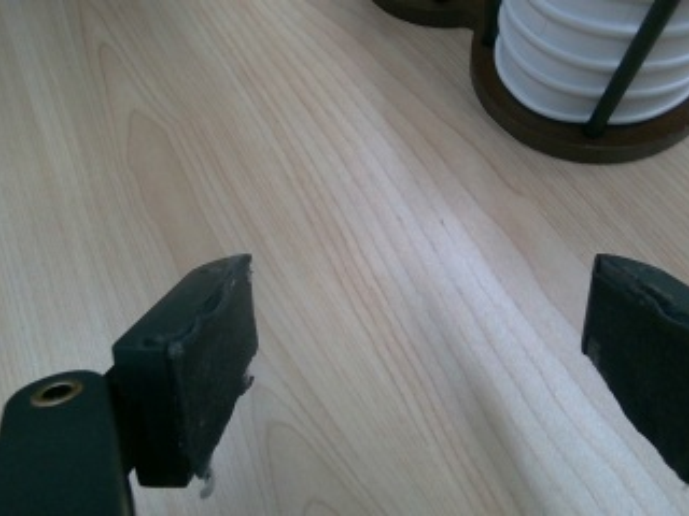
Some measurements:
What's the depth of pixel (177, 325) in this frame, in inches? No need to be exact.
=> 3
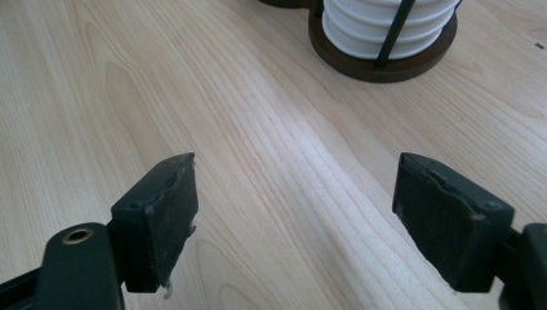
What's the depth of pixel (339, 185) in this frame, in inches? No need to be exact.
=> 7
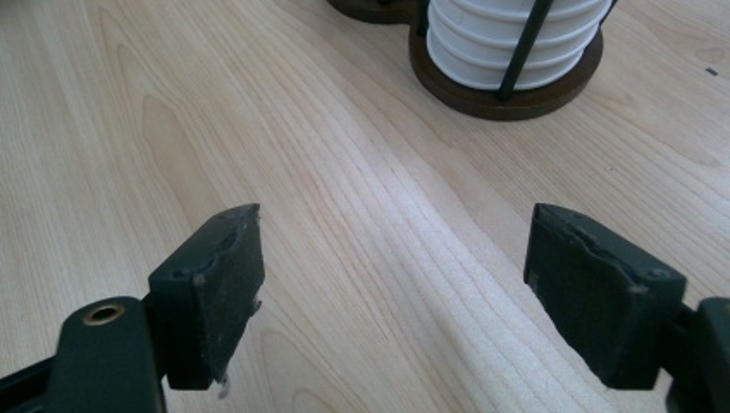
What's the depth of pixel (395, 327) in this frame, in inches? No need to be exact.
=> 6
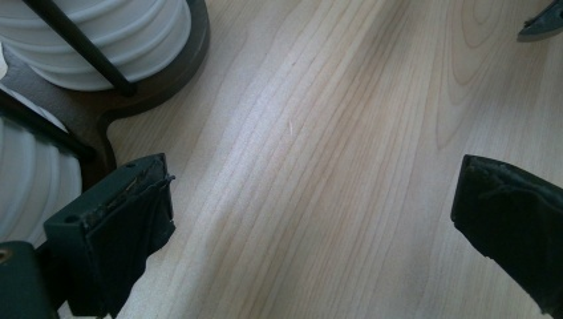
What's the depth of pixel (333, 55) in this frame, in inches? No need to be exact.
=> 7
